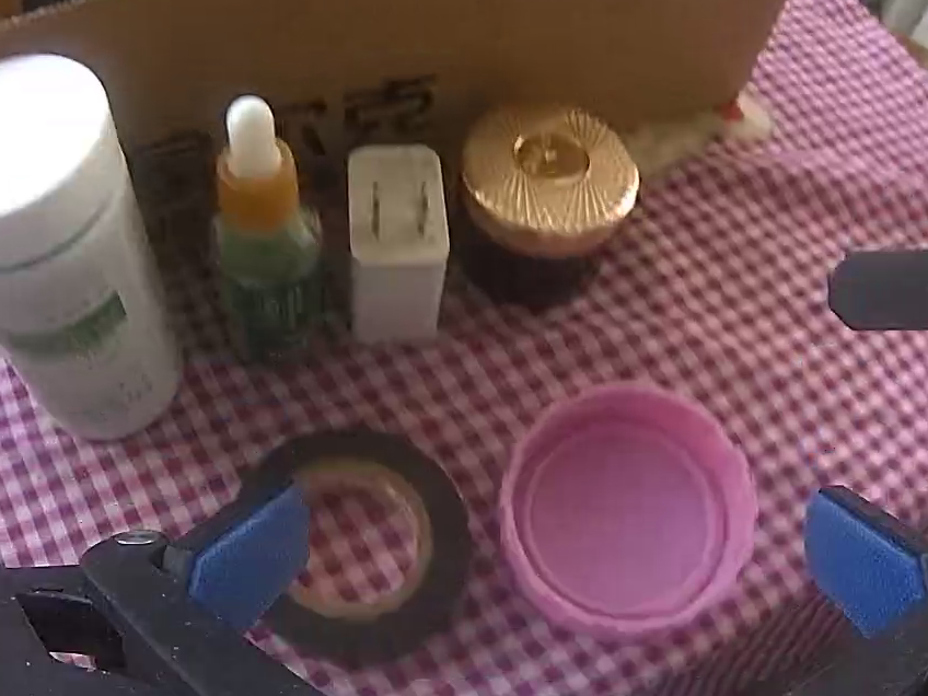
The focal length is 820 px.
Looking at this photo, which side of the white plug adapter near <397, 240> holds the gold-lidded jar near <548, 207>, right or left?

right

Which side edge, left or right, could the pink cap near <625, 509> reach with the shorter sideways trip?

right

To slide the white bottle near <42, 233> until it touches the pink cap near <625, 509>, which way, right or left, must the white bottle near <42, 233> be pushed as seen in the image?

right

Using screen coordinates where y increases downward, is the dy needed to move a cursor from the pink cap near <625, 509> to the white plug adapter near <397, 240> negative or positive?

negative

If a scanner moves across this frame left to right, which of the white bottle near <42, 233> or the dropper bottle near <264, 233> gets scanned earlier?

the white bottle

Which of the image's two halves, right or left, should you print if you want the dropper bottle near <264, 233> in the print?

left

